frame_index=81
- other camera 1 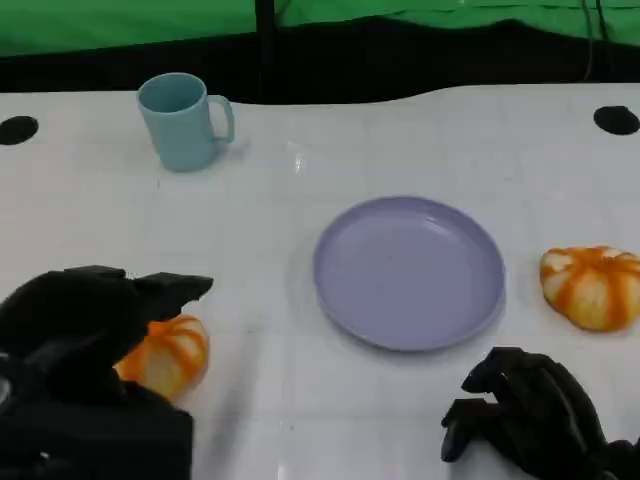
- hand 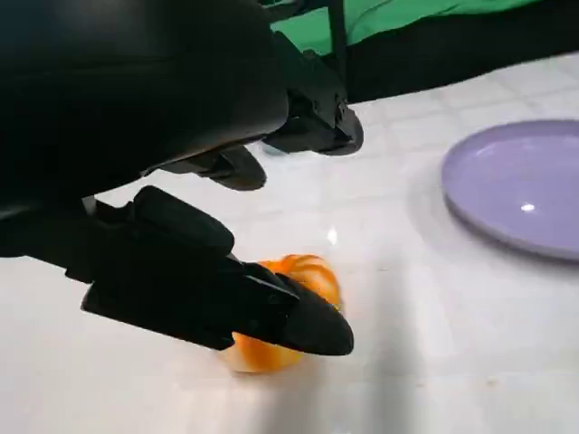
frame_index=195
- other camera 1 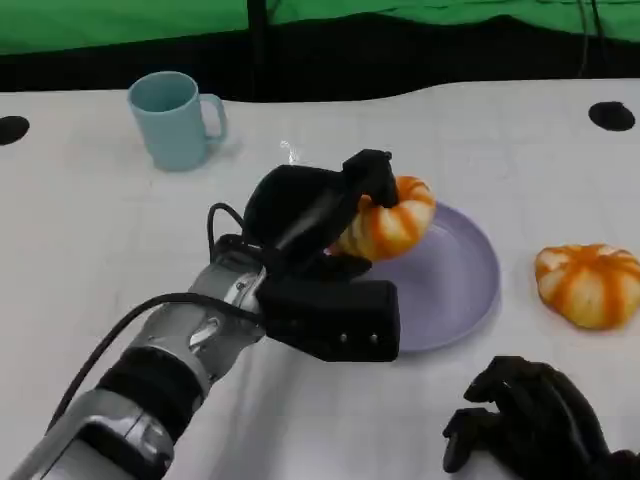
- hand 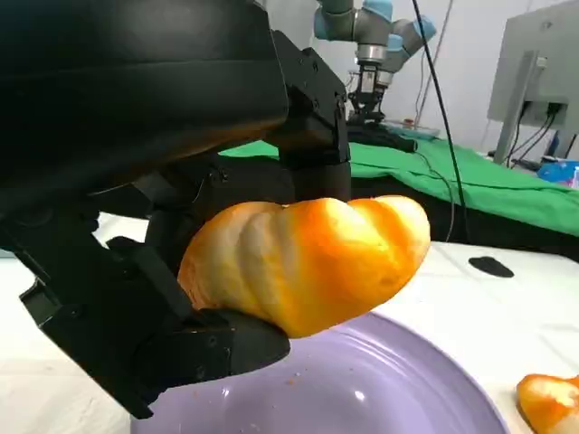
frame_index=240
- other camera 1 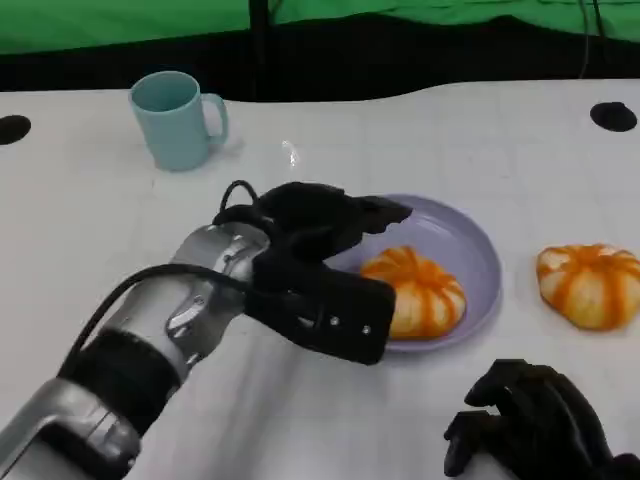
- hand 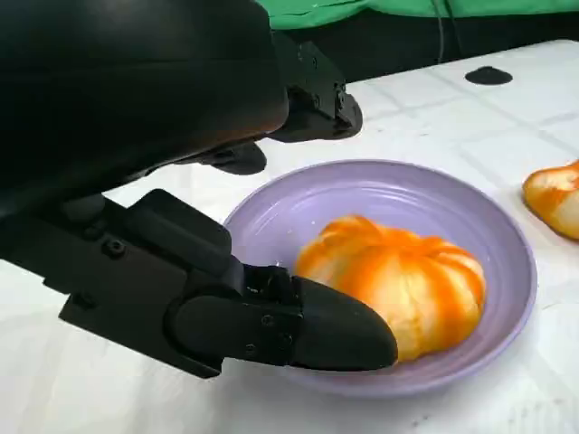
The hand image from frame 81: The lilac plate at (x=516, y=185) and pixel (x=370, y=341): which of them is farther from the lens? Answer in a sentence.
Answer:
The lilac plate at (x=516, y=185), it's more distant.
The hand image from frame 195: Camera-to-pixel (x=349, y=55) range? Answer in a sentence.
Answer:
I'd estimate 1.514 m.
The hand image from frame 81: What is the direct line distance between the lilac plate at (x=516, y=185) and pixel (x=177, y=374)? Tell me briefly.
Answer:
Looks like 0.338 m.
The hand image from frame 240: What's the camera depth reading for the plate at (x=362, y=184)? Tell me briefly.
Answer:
0.295 m or so.
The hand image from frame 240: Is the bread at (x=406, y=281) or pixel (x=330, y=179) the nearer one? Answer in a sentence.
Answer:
The bread at (x=406, y=281) is nearer.
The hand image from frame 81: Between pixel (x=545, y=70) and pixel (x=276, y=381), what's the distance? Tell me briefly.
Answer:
Somewhere around 0.579 m.
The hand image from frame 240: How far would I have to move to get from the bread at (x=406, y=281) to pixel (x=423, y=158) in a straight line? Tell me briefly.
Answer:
Just about 0.202 m.
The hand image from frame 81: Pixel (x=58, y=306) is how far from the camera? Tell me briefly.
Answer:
Close to 0.348 m.
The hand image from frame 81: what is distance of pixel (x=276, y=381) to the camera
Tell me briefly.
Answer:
About 0.242 m.
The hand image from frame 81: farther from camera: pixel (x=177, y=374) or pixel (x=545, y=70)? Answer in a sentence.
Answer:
Pixel (x=545, y=70) sits farther back.
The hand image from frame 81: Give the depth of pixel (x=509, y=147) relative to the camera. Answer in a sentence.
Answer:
The camera is 0.368 m from pixel (x=509, y=147).
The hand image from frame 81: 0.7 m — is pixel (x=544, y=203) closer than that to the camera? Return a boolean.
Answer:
True
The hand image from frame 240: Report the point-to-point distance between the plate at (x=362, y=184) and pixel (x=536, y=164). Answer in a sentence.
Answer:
I get 0.159 m.
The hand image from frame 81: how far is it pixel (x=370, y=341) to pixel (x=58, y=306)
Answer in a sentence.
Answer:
My estimate is 0.302 m.
